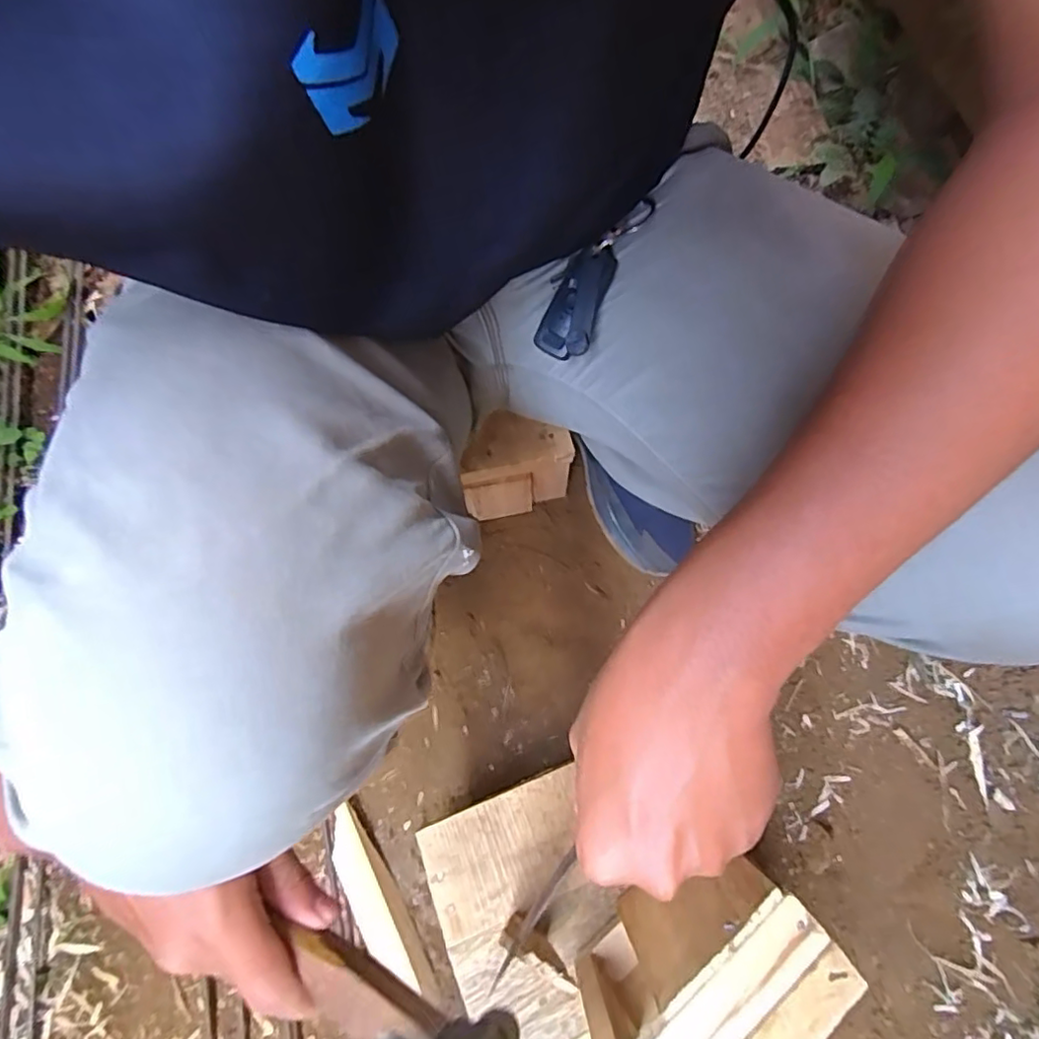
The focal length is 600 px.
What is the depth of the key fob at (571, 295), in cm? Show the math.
Edges: (608, 243), (555, 359)
True size ≈ 8.1 cm
Size in pixels = √((608 - 555)² + (359 - 243)²) = 128 px
Distance from the camera = focal length × true size / size in pixels = 600 × 8.1 / 128 = 38.0 cm
